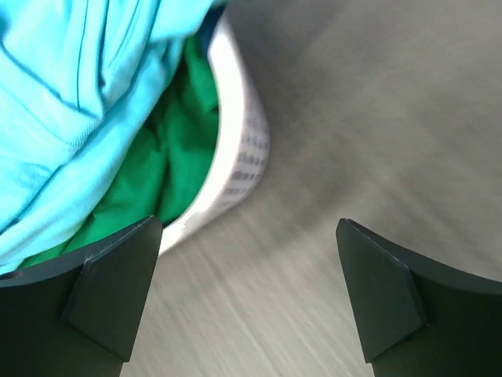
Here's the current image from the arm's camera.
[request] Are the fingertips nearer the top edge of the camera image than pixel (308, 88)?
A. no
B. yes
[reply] A
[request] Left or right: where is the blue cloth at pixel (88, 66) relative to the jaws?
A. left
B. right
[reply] A
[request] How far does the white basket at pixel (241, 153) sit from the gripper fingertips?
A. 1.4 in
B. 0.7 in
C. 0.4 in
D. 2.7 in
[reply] A
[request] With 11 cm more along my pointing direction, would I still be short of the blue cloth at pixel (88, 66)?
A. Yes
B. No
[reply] B
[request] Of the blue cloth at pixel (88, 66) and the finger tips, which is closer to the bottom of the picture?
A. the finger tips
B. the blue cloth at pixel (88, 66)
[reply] A
